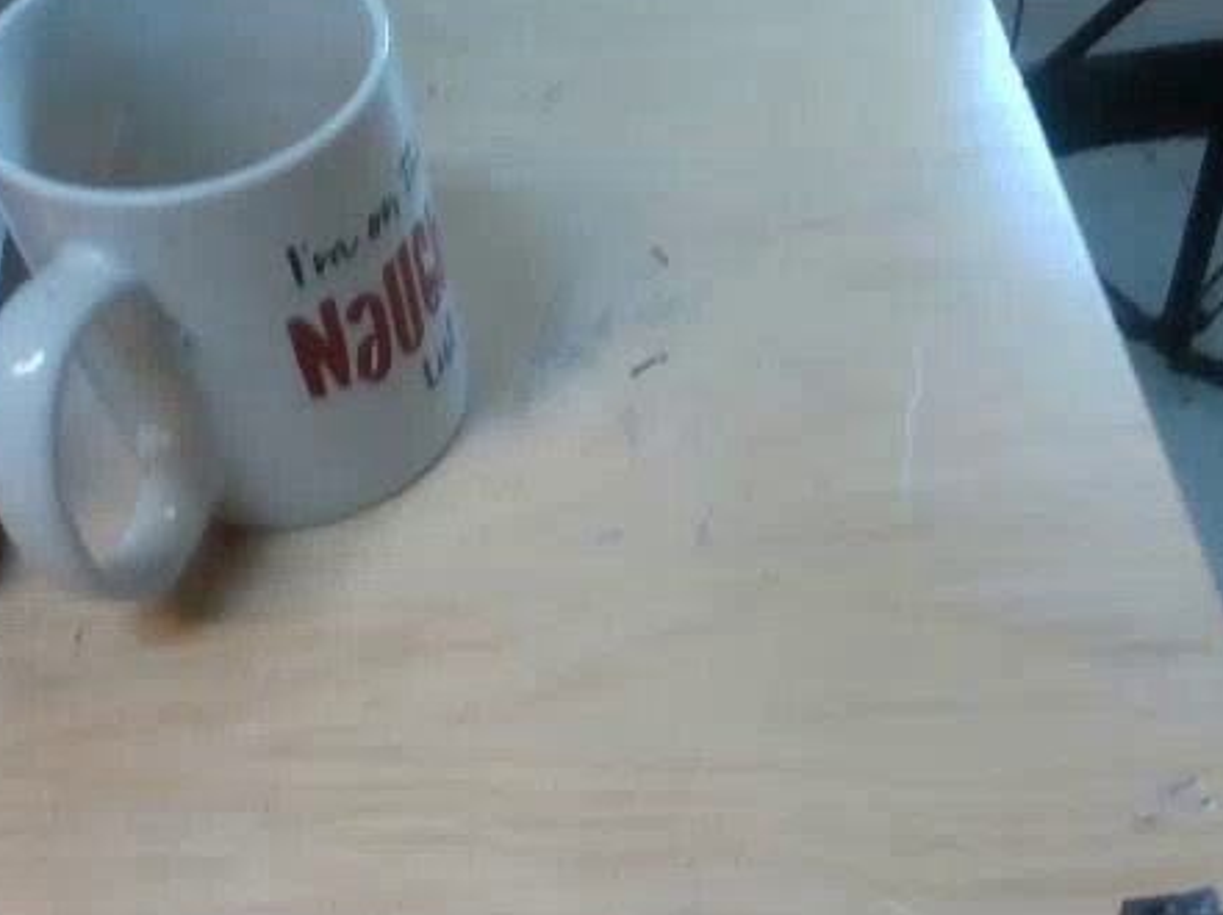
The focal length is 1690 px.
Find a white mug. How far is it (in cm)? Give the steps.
Position in the image: (195, 148)
Opposite edges: (21, 288), (442, 265)
Apparent size = sqrt((442 - 21)^2 + (288 - 265)^2) = 422 px
Actual size ≈ 8.6 cm
Distance = focal length * actual size / apparent size = 1690 * 8.6 / 422 = 34.4 cm
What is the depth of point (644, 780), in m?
0.335
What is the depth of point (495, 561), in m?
0.370
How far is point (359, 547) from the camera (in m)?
0.375
